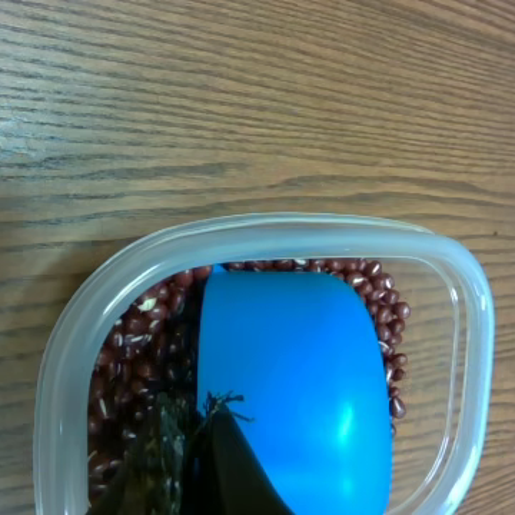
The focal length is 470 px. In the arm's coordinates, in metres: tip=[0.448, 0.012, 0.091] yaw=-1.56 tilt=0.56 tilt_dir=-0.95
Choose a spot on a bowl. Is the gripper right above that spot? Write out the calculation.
Bowl: at (432, 266)
Going straight down, the gripper lands at: (127, 356)
Error right in the picture ≈ 0.110 m
Error up in the picture ≈ 0.022 m
Picture right, in the arm's axes = (cos(yaw), sin(yaw)) = (cos(-1.56), sin(-1.56)) = (0.011, -1.000)
Picture up, in the arm's axes = (-sin(yaw), cos(yaw)) = (1.000, 0.011)
Move = error right × picture right + error up × picture up = 0.110 × (0.011, -1.000) + 0.022 × (1.000, 0.011) = (0.023, -0.110) m
New position = tip + move = (0.448, 0.012) + (0.023, -0.110) = (0.471, -0.098) m
Distance to move = √(0.023² + (-0.110)²) = 0.112 m
Lined up (within 0.02 m)? 0.112 ≥ 0.02, so no
